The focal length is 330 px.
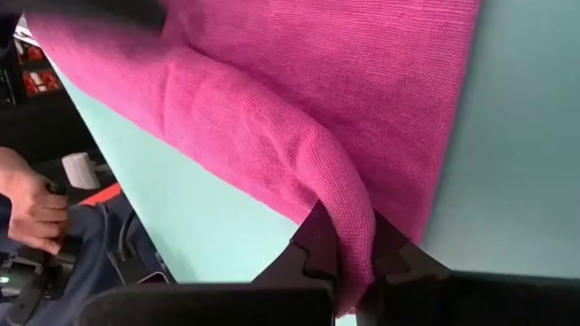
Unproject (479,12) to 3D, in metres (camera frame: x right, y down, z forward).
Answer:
(0.054, -0.043, 0.089)

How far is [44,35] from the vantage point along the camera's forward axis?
0.192m

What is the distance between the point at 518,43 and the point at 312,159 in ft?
0.217

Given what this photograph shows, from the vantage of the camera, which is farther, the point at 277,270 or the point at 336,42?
the point at 336,42

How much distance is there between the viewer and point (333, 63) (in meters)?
0.116

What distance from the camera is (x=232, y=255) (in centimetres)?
23.6

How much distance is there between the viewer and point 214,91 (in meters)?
0.131

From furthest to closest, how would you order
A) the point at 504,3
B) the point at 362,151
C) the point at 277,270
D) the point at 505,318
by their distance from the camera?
1. the point at 362,151
2. the point at 504,3
3. the point at 277,270
4. the point at 505,318

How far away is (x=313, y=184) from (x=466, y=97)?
0.056m

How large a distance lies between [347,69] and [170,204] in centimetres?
22.2

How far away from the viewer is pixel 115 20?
0.399 feet

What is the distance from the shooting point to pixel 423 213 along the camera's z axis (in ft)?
0.382

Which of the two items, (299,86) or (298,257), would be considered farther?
(299,86)

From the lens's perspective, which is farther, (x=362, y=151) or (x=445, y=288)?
(x=362, y=151)

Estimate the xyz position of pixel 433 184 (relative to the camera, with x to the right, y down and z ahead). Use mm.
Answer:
(50, 7, 111)

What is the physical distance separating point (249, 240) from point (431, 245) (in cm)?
12.3

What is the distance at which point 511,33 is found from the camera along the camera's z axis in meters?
0.086

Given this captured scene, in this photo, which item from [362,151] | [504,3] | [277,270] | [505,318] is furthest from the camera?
[362,151]

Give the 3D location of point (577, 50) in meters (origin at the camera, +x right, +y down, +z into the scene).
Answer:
(0.072, -0.028, 0.078)

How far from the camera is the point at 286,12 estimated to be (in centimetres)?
12.1

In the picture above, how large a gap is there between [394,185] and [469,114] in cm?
3.4

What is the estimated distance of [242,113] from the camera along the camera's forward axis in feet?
0.402

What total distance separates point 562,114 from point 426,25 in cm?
4.4
